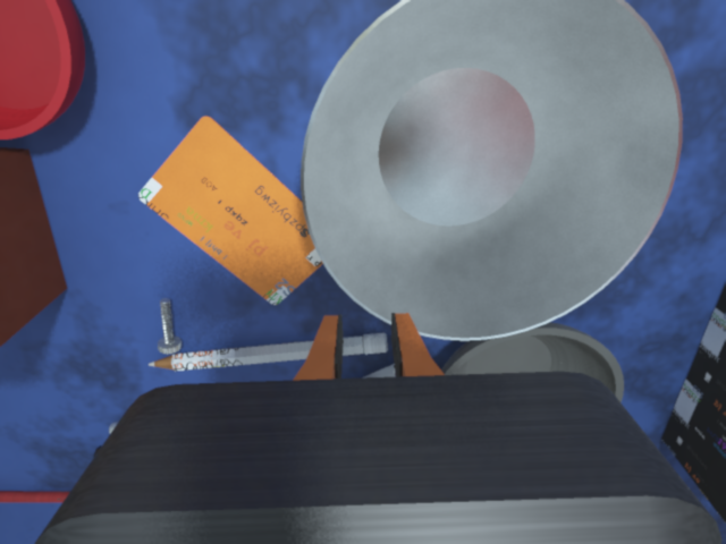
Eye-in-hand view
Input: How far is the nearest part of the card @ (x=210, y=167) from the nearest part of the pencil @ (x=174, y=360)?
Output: 0.024 meters.
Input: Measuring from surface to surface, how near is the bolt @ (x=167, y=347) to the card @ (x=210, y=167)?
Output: 0.033 meters.
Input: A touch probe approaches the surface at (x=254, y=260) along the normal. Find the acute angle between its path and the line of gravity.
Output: 0 deg.
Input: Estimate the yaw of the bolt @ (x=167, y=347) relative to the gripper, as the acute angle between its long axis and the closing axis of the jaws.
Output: 81 deg.
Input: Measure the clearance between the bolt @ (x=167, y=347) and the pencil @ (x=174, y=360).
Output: 0.004 meters.
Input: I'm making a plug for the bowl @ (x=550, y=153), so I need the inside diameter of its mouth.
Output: 0.124 meters.
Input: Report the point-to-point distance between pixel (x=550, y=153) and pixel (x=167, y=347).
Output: 0.212 meters.
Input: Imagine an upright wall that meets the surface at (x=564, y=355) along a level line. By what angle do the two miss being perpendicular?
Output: 43 deg.
